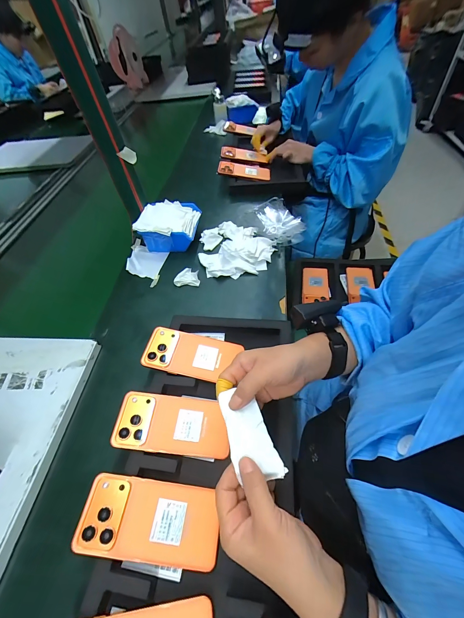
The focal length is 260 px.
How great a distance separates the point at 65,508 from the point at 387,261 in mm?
971

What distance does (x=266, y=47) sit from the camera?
23.56 inches

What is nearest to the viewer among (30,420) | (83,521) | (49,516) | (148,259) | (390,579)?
(390,579)

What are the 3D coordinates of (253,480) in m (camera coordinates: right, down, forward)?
(0.020, 0.165, 0.251)

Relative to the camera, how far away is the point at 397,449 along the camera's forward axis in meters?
0.227

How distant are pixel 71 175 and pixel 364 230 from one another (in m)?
1.207

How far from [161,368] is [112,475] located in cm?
15.1

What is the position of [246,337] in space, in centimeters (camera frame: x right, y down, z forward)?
(2.7, 5.3, 48.5)

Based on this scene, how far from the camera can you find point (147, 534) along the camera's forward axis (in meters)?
0.302

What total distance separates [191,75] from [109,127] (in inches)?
47.62

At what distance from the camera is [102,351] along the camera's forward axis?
1.639ft

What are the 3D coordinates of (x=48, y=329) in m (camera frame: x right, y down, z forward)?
(-1.141, 0.126, 1.615)

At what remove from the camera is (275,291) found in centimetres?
55.8

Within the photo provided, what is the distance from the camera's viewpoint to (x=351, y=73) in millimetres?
634

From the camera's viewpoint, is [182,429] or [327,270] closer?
[182,429]

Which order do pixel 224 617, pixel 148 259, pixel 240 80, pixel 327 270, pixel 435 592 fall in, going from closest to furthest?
1. pixel 435 592
2. pixel 224 617
3. pixel 148 259
4. pixel 327 270
5. pixel 240 80

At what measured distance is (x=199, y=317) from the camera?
1.590ft

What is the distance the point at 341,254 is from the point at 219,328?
2.483 ft

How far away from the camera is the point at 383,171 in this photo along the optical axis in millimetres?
739

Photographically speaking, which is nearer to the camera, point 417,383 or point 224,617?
point 417,383

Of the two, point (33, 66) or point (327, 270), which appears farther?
point (33, 66)

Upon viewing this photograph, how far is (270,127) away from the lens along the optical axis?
2.971 ft

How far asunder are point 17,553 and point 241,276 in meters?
0.540
